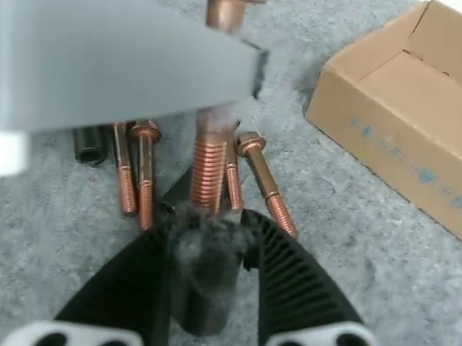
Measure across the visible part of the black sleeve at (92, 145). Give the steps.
True span: about 2.1 cm
Edge pixels: (74, 148), (108, 144)
Span in the image = sqrt((108 - 74)^2 + (148 - 144)^2) = 34 px
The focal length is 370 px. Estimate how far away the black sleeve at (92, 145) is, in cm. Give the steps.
Depth = focal length * true span / span in the image = 370 * 2.1 / 34 = 22.9 cm
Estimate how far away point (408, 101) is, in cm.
30.3
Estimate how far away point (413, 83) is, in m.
0.320
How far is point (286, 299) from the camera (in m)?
0.087
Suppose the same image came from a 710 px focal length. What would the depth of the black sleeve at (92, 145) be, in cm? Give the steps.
Depth = focal length * true span / span in the image = 710 * 2.1 / 34 = 43.9 cm
